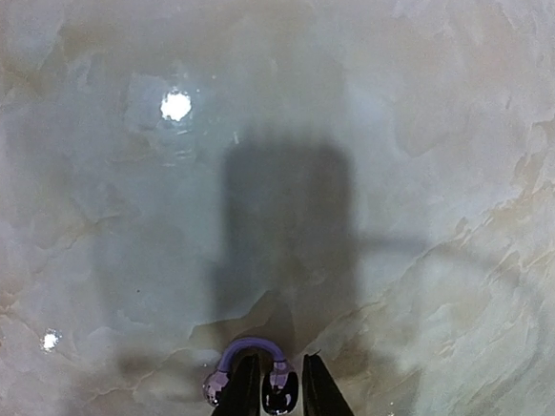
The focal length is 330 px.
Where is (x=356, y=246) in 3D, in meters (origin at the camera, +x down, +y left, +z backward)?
(0.012, -0.024, -0.097)

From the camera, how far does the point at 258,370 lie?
0.088 m

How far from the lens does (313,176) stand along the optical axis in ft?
0.301

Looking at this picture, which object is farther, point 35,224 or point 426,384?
point 426,384

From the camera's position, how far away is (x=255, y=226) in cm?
9.2

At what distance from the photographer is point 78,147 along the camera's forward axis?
0.080 meters

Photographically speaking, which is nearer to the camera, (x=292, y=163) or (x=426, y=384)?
(x=292, y=163)

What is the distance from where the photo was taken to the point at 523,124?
0.101 metres

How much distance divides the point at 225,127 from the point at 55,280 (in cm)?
7.2

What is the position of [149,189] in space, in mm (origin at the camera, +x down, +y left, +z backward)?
(-5, 36, -85)

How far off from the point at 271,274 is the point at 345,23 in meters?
0.079

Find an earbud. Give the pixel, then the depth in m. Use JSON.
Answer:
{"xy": [250, 345], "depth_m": 0.096}

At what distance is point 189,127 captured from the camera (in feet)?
0.277

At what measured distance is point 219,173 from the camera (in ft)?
0.288

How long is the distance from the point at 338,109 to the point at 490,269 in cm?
8.7

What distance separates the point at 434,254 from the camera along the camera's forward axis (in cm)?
10.2

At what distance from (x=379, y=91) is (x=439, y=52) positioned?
0.029m
